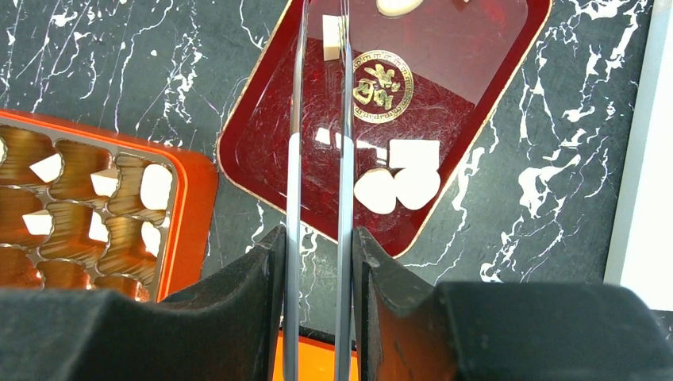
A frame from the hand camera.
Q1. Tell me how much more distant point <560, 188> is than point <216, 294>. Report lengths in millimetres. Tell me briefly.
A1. Something like 193 mm.

